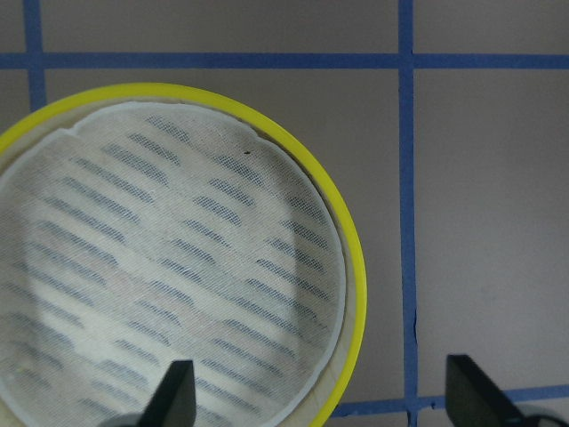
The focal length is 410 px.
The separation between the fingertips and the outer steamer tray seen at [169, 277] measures 0.122 metres.
